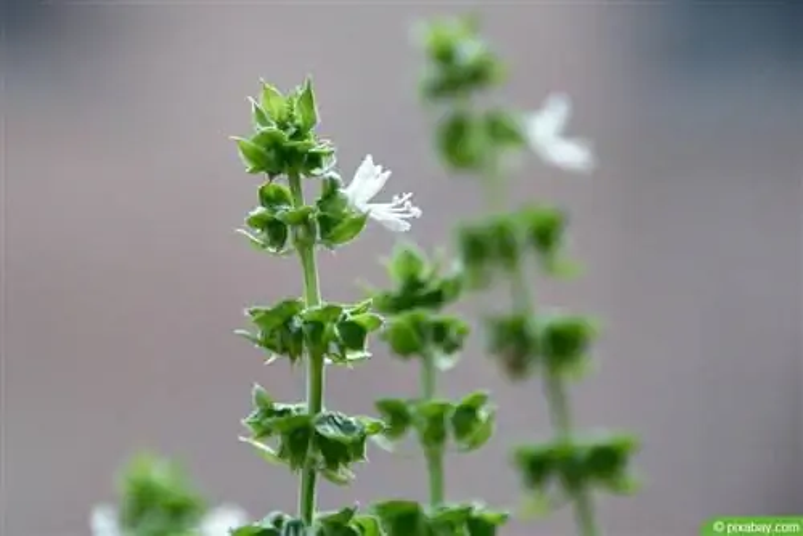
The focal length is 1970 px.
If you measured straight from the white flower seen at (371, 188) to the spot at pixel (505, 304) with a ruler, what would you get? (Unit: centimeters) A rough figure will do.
14 cm
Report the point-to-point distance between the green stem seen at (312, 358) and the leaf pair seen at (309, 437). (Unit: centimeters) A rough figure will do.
1 cm
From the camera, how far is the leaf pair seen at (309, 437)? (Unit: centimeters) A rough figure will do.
29 cm
